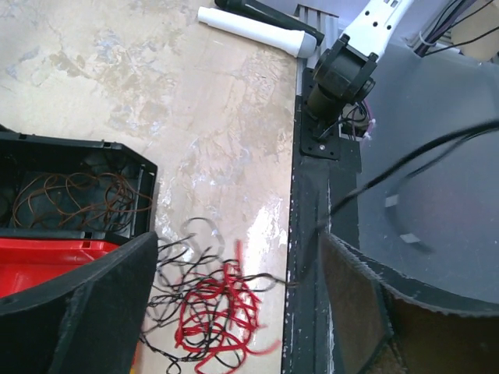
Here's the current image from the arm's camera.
Scanning the photo from its left edge to its right, does the centre come after or before the black bin @ x=144, y=194?
(A) after
(B) before
Answer: (A) after
If the hand sits mid-frame, which side of it, left or right, has more room to spare because of the red bin @ x=47, y=265?
(A) right
(B) left
Answer: (A) right
Would you need to add to the black bin @ x=144, y=194's x-coordinate to reach the centre's x?
(A) no
(B) yes
Answer: (B) yes
Swinging the camera right or left would put the red bin @ x=47, y=265 farther from the centre of view. Which is it?
(A) right
(B) left
Answer: (A) right
